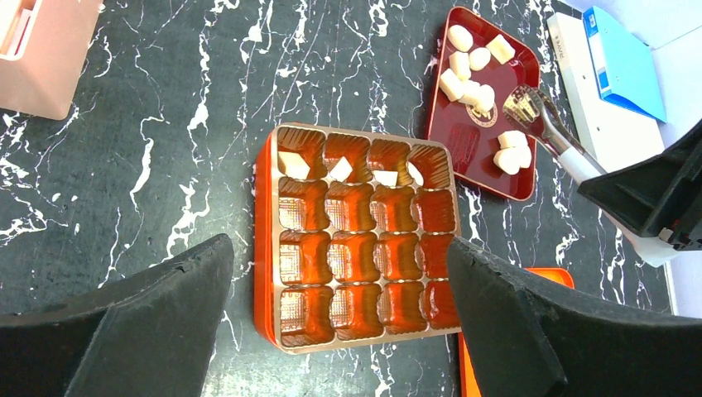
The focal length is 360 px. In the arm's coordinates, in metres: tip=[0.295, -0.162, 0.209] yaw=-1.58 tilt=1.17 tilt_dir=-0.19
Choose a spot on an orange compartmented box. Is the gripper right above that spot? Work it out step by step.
Orange compartmented box: pixel (354, 235)
Spot straight below the gripper: (265, 267)
Error right in the picture ≈ 0.080 m
Error up in the picture ≈ 0.032 m
Picture right, in the arm's axes = (cos(yaw), sin(yaw)) = (cos(-1.58), sin(-1.58)) = (-0.009, -1.000)
Picture up, in the arm's axes = (-sin(yaw), cos(yaw)) = (1.000, -0.009)
Move = error right · picture right + error up · picture up = 0.080 · (-0.009, -1.000) + 0.032 · (1.000, -0.009) = (0.031, -0.080) m
Target = tip + move = (0.295, -0.162) + (0.031, -0.080) = (0.326, -0.242) m
Distance to move = √(0.031² + (-0.080)²) = 0.086 m
Lined up (within 0.02 m)? 0.086 ≥ 0.02, so no
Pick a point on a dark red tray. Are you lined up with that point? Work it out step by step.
Dark red tray: pixel (466, 131)
Spot straight below the gripper: (265, 267)
Error right in the picture ≈ 0.252 m
Error up in the picture ≈ 0.182 m
Picture right, in the arm's axes = (cos(yaw), sin(yaw)) = (cos(-1.58), sin(-1.58)) = (-0.009, -1.000)
Picture up, in the arm's axes = (-sin(yaw), cos(yaw)) = (1.000, -0.009)
Move = error right · picture right + error up · picture up = 0.252 · (-0.009, -1.000) + 0.182 · (1.000, -0.009) = (0.180, -0.254) m
Target = tip + move = (0.295, -0.162) + (0.180, -0.254) = (0.475, -0.416) m
Distance to move = √(0.180² + (-0.254)²) = 0.311 m
Lined up (within 0.02 m)? 0.311 ≥ 0.02, so no
